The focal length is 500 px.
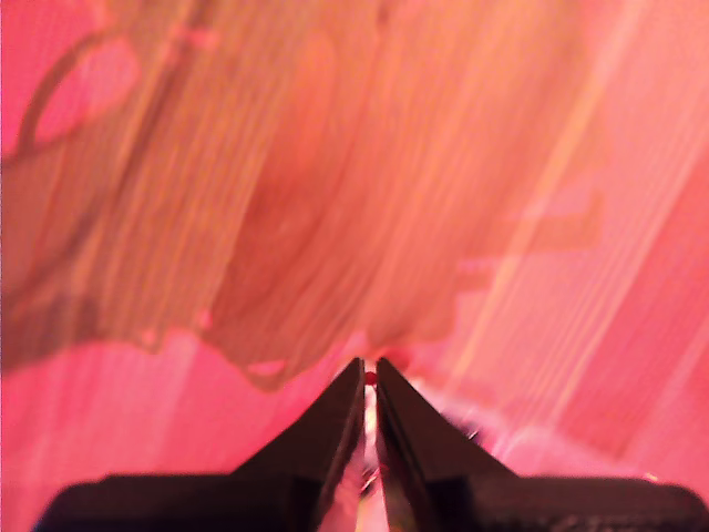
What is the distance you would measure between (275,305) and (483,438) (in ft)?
0.294

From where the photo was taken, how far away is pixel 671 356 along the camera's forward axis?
0.199m

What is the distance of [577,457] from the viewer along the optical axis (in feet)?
0.670

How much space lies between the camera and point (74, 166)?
0.459 feet

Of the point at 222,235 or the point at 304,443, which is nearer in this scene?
the point at 304,443

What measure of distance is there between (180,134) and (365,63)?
57 millimetres

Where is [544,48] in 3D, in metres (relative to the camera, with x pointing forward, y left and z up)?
(0.155, -0.056, 0.068)

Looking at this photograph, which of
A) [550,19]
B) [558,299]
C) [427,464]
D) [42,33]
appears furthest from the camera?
[558,299]

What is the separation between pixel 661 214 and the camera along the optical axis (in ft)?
0.590

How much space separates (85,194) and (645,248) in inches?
7.31

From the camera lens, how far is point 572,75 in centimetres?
16.0

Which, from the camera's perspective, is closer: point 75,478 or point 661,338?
point 75,478

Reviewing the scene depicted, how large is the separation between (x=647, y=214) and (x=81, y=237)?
0.185 m

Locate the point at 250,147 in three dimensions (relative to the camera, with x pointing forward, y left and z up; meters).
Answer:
(0.147, 0.033, 0.035)

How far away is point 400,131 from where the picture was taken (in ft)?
0.506

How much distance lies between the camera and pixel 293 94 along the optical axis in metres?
0.145

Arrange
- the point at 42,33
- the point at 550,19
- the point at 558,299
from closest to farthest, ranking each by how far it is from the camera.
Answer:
the point at 42,33 → the point at 550,19 → the point at 558,299

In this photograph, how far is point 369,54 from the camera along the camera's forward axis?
146 millimetres

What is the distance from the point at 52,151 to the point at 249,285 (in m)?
0.065

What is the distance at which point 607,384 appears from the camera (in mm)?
197

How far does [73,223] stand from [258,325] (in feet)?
0.200

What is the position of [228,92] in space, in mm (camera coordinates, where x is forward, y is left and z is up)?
(142, 38, 50)

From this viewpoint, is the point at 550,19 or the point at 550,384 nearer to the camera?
the point at 550,19
